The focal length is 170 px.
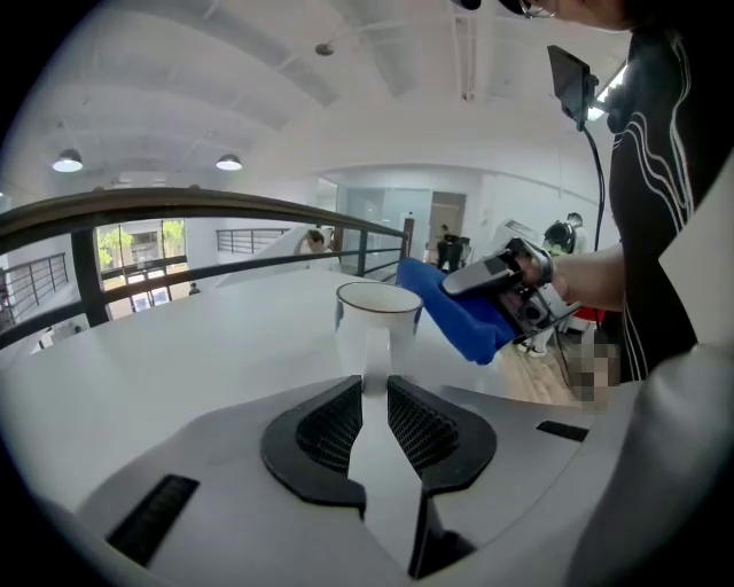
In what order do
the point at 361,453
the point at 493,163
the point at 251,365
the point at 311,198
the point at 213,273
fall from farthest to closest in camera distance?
the point at 311,198
the point at 493,163
the point at 213,273
the point at 251,365
the point at 361,453

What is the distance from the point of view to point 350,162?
2.794 m

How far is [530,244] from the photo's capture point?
0.173 meters

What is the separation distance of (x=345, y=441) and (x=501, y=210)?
127.01 inches

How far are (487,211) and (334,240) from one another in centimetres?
307.1

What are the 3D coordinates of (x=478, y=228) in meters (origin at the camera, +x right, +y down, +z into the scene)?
(2.260, -1.374, 3.236)

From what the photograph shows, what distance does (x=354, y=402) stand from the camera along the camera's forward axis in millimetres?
87

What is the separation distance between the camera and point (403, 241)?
279.0 centimetres

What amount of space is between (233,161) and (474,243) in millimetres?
5444

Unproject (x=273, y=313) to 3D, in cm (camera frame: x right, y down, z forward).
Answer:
(-19.1, 4.0, 30.7)

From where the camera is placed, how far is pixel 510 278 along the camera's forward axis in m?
0.171

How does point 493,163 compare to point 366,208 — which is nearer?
point 493,163

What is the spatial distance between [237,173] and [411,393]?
6.605 meters

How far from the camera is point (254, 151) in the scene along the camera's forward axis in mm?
3377

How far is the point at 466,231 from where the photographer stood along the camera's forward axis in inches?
155.14

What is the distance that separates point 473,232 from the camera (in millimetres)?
3788

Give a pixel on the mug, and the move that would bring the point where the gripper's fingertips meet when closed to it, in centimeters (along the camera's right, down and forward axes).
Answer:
(375, 321), offset (-0.6, -3.1, 2.6)

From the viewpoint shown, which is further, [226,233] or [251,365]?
[226,233]
